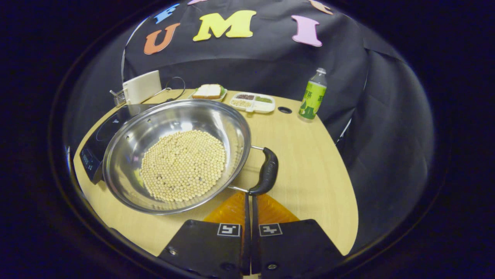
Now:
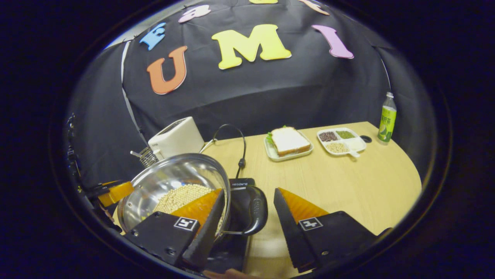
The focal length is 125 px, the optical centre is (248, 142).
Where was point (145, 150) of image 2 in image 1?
[121, 92]
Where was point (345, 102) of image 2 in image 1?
[293, 81]
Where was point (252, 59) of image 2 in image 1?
[218, 36]
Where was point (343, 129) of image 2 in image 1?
[267, 97]
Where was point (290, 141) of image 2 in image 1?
[208, 92]
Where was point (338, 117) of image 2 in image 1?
[282, 93]
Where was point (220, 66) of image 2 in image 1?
[194, 39]
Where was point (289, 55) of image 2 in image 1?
[250, 35]
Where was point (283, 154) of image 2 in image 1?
[195, 97]
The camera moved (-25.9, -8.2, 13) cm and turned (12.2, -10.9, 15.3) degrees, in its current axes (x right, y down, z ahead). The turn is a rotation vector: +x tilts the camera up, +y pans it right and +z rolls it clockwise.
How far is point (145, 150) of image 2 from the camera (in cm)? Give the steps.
Same point in image 1: (121, 92)
Lens distortion: too large to triangulate
Depth: about 43.8 cm
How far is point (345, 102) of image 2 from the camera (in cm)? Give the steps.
Same point in image 1: (293, 81)
Lens distortion: too large to triangulate
Depth: about 50.7 cm
